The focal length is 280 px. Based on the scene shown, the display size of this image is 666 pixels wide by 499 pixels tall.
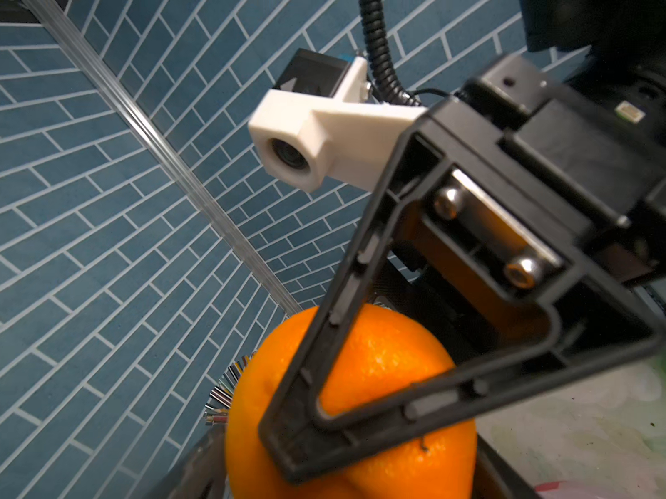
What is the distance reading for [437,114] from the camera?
8.0cm

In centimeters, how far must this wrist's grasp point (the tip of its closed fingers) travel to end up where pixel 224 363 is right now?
63.1

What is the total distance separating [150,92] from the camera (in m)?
0.648

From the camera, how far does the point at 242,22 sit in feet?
1.734

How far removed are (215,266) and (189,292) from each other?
0.098m

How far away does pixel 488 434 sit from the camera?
0.370 m

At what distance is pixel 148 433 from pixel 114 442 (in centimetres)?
5.0

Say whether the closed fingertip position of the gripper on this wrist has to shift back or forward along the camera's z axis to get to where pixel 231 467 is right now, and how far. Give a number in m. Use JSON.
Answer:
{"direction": "back", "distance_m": 0.019}

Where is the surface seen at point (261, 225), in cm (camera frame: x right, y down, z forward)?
(-19.4, -5.7, 76.6)

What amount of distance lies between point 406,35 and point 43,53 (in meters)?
0.662

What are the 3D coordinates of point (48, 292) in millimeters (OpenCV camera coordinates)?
(-448, 63, 442)

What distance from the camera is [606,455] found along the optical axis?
29.6 centimetres

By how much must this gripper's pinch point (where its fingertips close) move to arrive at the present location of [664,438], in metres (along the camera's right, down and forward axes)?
(0.360, 0.132, 0.193)

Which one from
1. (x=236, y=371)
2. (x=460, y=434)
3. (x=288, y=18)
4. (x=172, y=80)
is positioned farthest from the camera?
(x=172, y=80)

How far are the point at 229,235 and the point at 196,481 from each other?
2.442 feet

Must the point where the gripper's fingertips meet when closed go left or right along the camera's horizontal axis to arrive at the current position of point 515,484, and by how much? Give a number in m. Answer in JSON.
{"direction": "right", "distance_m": 0.042}

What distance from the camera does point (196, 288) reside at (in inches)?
25.38

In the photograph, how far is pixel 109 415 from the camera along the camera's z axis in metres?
0.445

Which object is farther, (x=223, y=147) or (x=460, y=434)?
(x=223, y=147)

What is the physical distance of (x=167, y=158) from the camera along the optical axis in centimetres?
68.3

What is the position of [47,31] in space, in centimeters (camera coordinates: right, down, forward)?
(-54.3, -38.8, 57.7)

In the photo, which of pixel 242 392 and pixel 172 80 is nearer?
pixel 242 392

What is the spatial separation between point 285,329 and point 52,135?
2.256ft

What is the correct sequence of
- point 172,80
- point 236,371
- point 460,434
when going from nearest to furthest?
1. point 460,434
2. point 236,371
3. point 172,80

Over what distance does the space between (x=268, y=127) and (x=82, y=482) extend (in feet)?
1.886

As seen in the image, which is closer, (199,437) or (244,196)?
(199,437)

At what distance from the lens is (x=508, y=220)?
68 mm
